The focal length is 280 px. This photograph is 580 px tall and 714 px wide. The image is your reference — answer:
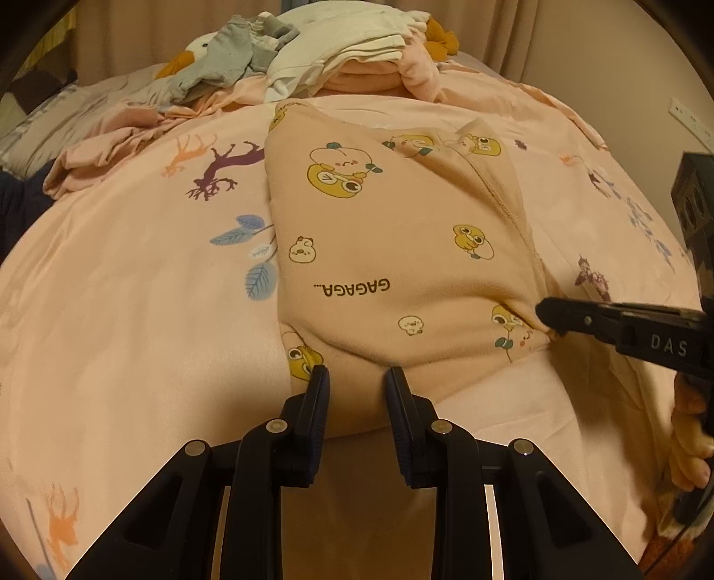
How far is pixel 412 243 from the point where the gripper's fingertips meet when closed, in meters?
0.072

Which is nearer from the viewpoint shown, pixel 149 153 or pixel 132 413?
pixel 132 413

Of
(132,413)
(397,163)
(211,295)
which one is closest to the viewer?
(132,413)

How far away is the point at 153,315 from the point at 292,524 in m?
0.131

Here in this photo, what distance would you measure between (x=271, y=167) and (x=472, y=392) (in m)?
0.170

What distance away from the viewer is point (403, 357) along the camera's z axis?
4.60 inches

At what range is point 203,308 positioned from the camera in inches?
5.24

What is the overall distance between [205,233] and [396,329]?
0.480 ft

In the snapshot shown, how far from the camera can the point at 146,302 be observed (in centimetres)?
13.1

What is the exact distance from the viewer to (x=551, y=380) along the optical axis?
12.1 cm

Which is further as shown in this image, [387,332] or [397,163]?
[397,163]

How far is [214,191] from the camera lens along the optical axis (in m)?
0.197

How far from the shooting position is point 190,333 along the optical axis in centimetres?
12.4

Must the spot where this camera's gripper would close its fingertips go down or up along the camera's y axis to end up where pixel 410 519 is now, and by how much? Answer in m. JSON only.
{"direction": "down", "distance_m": 0.052}

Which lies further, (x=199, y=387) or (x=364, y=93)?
(x=364, y=93)

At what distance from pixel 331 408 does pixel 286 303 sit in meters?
0.052

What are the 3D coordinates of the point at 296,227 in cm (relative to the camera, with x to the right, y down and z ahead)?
(-3.1, -3.9, 13.0)

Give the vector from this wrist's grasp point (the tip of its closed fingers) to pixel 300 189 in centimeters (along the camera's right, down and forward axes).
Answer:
(-3.1, -9.8, 0.7)

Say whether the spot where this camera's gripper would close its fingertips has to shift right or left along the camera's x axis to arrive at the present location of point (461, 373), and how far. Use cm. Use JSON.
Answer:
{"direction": "right", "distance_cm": 4.9}

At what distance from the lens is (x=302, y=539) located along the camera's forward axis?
0.078 m

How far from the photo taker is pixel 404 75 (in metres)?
0.300

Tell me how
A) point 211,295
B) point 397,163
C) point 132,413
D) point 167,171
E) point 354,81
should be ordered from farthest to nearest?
point 354,81, point 167,171, point 397,163, point 211,295, point 132,413

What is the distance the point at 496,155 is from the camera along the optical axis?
0.506 feet

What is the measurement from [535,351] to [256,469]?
14.7cm

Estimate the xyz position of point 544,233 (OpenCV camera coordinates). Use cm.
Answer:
(16.6, -6.5, 19.8)

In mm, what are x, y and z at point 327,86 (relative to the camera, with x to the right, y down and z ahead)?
(-47, -348, 330)

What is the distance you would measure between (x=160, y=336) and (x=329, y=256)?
0.333 ft
